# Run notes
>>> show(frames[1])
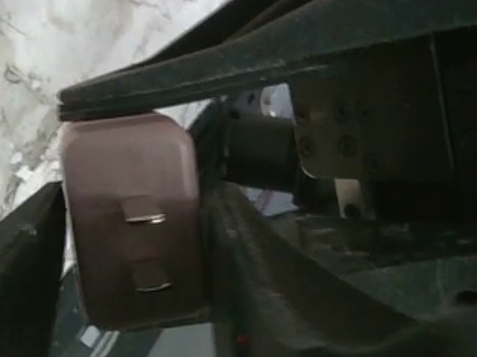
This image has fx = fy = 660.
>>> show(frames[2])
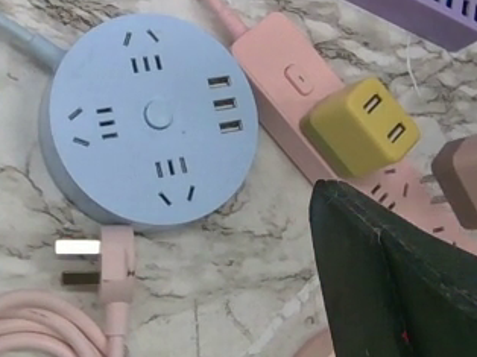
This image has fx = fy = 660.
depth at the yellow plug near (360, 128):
310 millimetres
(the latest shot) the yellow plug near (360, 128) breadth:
49 millimetres
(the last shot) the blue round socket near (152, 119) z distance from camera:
322 millimetres
